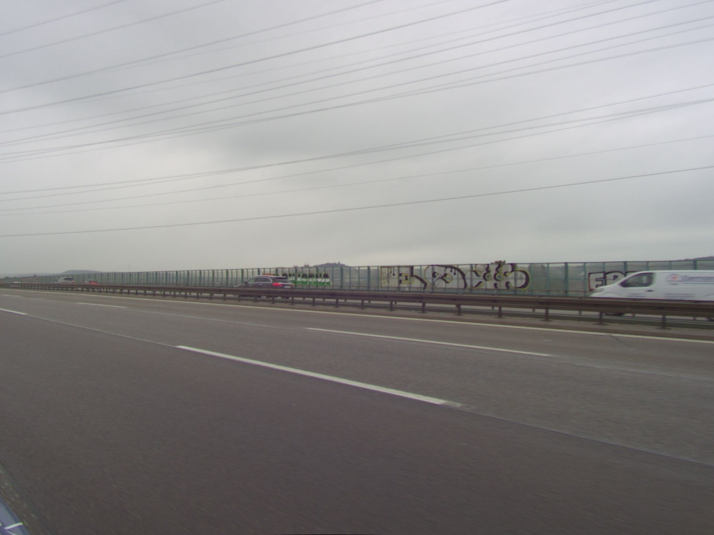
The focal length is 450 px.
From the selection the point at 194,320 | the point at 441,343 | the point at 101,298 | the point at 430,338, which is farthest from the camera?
the point at 101,298

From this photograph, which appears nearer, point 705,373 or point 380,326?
point 705,373

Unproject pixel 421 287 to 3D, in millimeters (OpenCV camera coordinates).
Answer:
(5463, 1712, 38602)

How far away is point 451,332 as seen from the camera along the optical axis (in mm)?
11634

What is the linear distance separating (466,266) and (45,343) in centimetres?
3064

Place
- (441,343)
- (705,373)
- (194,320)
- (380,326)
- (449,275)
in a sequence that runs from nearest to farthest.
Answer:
(705,373) → (441,343) → (380,326) → (194,320) → (449,275)

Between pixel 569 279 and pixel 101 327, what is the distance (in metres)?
28.7

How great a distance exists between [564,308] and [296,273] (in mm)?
38609

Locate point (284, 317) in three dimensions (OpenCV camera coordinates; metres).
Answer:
(-2.66, 1.79, 16.20)

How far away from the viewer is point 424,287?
38.5m

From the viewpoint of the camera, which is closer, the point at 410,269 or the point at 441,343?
the point at 441,343

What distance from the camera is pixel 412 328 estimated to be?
496 inches

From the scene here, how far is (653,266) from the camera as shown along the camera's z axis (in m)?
28.3

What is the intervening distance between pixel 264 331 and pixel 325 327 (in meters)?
1.77

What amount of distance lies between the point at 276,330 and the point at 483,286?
25.7 metres

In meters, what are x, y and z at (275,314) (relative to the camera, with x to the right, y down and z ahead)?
(-3.27, 1.83, 17.63)

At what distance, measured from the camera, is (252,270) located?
5403 cm

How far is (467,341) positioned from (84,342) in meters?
8.92

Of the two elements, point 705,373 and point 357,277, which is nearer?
point 705,373

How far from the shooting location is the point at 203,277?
6078 centimetres

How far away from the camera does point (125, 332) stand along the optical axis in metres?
12.0

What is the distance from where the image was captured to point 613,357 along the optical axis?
8.10 meters

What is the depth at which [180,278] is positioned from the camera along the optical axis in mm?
65336
